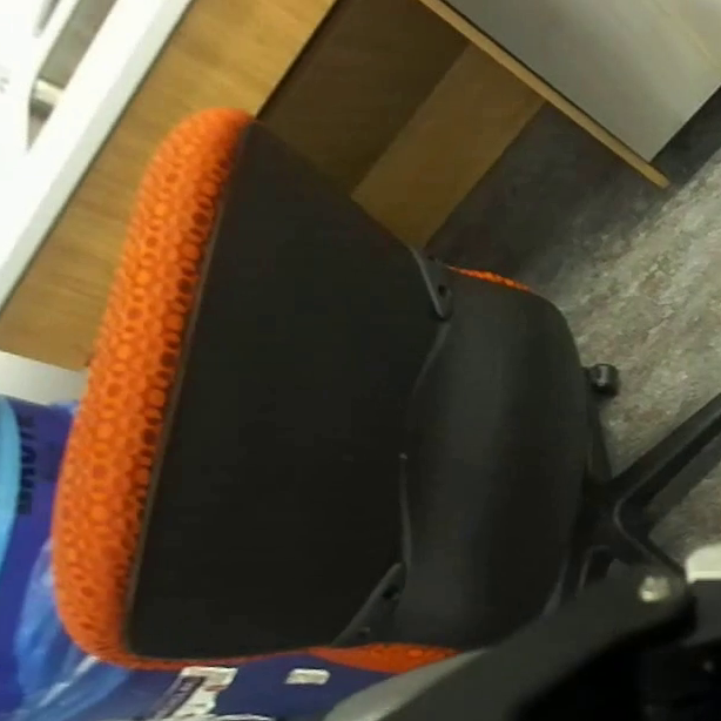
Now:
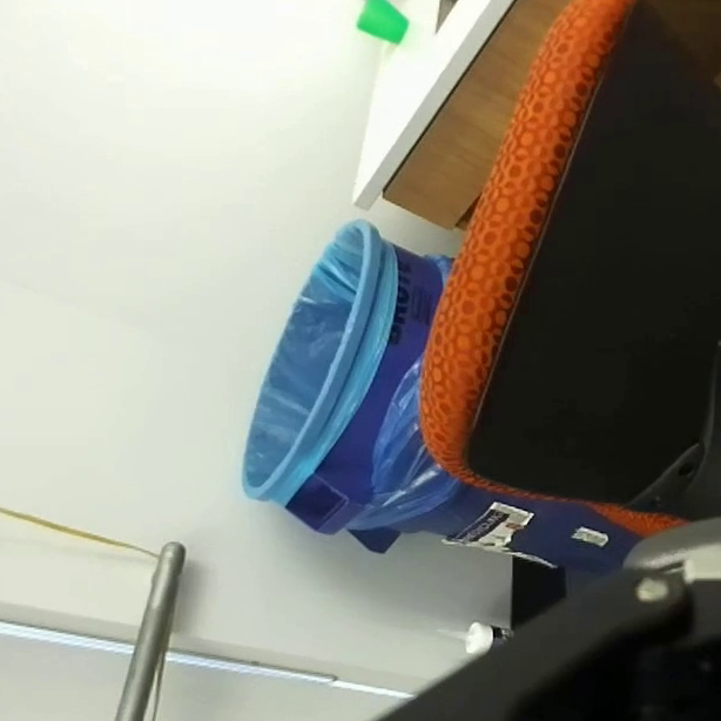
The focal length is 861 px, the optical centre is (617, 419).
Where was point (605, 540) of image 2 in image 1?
[325, 677]
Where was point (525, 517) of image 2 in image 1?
[227, 674]
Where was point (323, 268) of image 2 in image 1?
out of view
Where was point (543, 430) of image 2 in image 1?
[217, 587]
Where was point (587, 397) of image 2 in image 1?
[264, 541]
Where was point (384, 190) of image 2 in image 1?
out of view
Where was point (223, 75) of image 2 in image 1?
out of view
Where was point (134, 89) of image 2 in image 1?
out of view
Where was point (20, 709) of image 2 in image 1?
out of view
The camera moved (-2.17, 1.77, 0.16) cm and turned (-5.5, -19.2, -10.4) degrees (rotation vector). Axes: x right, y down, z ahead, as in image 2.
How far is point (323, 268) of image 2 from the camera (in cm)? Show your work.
Match in image 1: out of view, so can't triangulate
Estimated depth: about 165.2 cm
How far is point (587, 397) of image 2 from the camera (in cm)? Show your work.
Match in image 1: (264, 541)
Lens distortion: small
With the camera's turn undone = (264, 541) rotated by (5.5, 19.2, 10.4) degrees = (563, 416)
Disparity in x = 563 - 587 = -24 px
Pixels from centre = 563 - 617 = -54 px
Depth = (focal length * move right - pixels from centre * move ahead) / disparity = (861 * (-2.17) - (-54) * 0.16) / (-24) = (-1868.37 - (-8.64)) / (-24) = -1859.73 / (-24) = 77.5 cm
